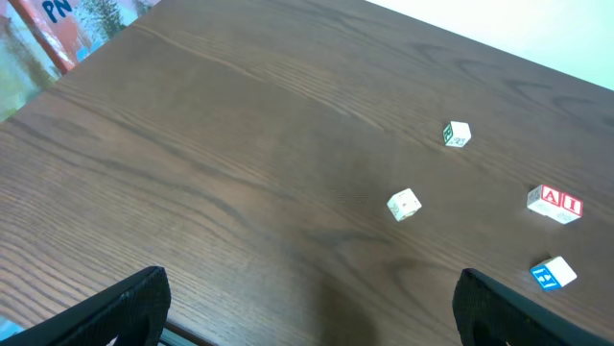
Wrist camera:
Held up as a printed transparency and seen from its printed side, which side of the block at 553,273 would the white cube at 404,205 be on, left or right? -> Left.
Trimming a strip off just one side edge, which side, left or right, would you crop to cut out the white cube at 404,205 but keep the block at 553,273? -> Left.
If the photo is cropped starting at the upper edge, would the white cube at 404,205 be removed before the block at 553,273? -> Yes.
